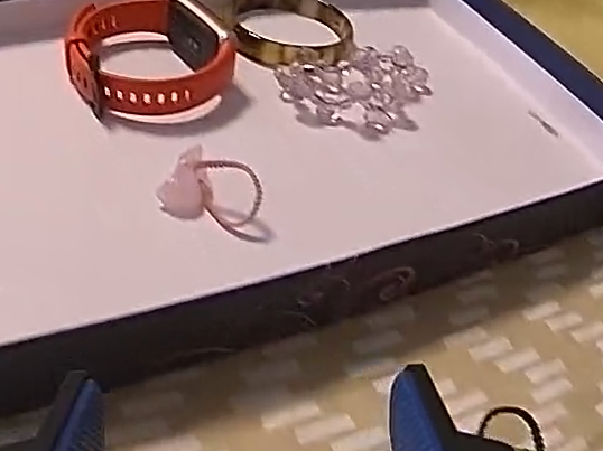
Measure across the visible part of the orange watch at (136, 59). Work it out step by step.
Physical size ≈ 6.4 cm
Opposite edges: (66, 67), (235, 48)
Apparent size = √((235 − 66)² + (67 − 48)²) = 170 px
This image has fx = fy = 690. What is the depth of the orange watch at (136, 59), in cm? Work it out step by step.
Depth = focal length × physical size ÷ apparent size = 690 × 6.4 ÷ 170 = 26.0 cm
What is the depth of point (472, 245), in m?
0.21
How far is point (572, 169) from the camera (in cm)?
27.9
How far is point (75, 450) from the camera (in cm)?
10.0
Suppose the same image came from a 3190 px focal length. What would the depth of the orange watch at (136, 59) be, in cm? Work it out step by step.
Depth = focal length × physical size ÷ apparent size = 3190 × 6.4 ÷ 170 = 120.1 cm
